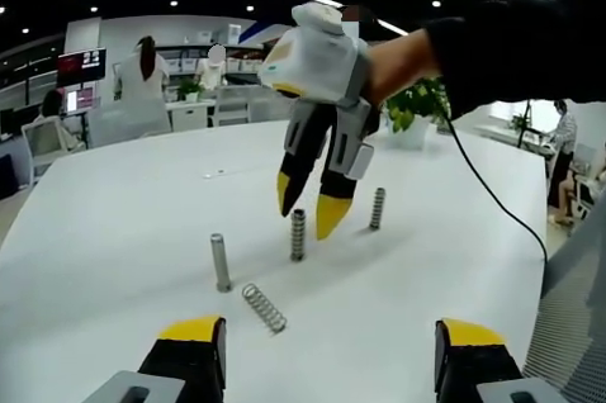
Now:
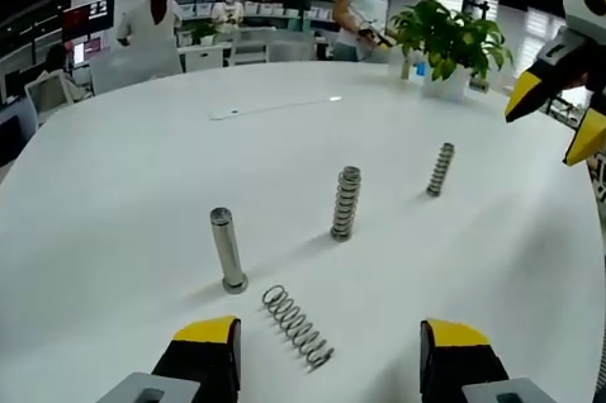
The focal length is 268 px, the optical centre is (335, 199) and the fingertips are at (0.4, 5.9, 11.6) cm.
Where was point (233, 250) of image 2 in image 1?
[224, 262]
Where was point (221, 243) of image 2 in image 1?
[216, 257]
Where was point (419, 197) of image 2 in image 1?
[363, 230]
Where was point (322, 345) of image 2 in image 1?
[281, 319]
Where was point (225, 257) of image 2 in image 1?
[218, 267]
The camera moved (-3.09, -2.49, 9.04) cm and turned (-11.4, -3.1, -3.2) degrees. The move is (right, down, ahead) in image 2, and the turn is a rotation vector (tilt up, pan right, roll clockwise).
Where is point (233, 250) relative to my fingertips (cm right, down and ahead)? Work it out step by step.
Match in image 1: (224, 262)
Lens distortion: too large to triangulate
Estimated depth ≈ 13.9 cm
Right of the camera ≈ -5.6 cm
Down from the camera ≈ 2.8 cm
From the fingertips = (right, down, depth) - fingertips = (-5.6, 2.8, 13.9) - (0.4, 5.9, 11.6) = (-6.0, -3.1, 2.3) cm
If I closed now, would that point be between the fingertips? no
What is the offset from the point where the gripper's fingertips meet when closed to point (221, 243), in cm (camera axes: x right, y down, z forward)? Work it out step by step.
Match in image 1: (216, 257)
Lens distortion: small
Without the rotation = (216, 257) rotated by (11.4, 3.1, 3.2) degrees = (234, 196)
Shift in y = 196 - 243 = -47 px
Pixels from centre = 196 - 199 = -3 px
Depth = (focal length × move down - pixels from centre × move ahead) / shift = (268 × (-2.49) - (-3) × 9.04) / (-47) = (-667.32 - (-27.12)) / (-47) = -640.2 / (-47) = 13.6 cm
Right of the camera ≈ -6.2 cm
Down from the camera ≈ 2.4 cm
From the fingertips = (right, down, depth) - fingertips = (-6.2, 2.4, 13.6) - (0.4, 5.9, 11.6) = (-6.6, -3.5, 2.0) cm
If I closed now, would that point be between the fingertips? no
